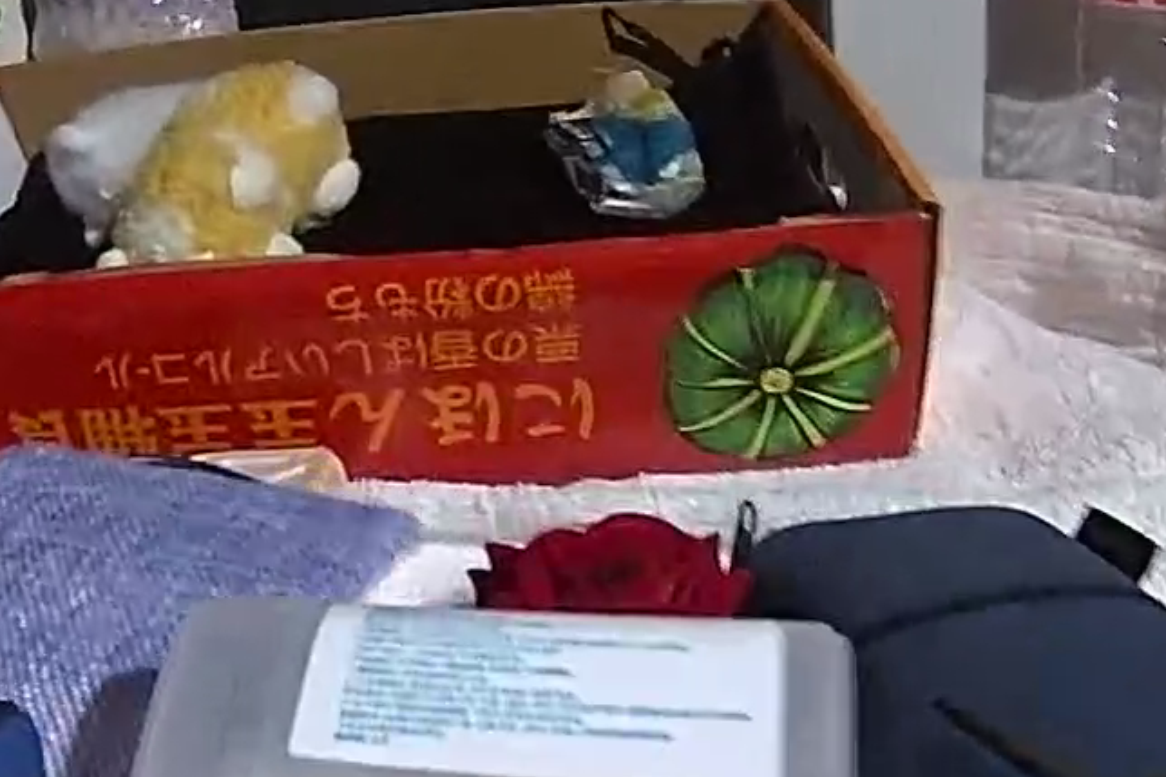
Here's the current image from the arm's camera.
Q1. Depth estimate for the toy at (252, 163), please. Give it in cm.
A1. It's 41 cm away.

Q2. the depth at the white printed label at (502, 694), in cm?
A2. About 15 cm.

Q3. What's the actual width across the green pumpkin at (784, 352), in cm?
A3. Looks like 6 cm.

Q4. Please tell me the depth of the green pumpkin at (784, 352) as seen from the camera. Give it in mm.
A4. Estimated at 317 mm.

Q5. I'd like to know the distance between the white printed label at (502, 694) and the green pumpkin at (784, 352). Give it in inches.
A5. Straight line: 7 in.

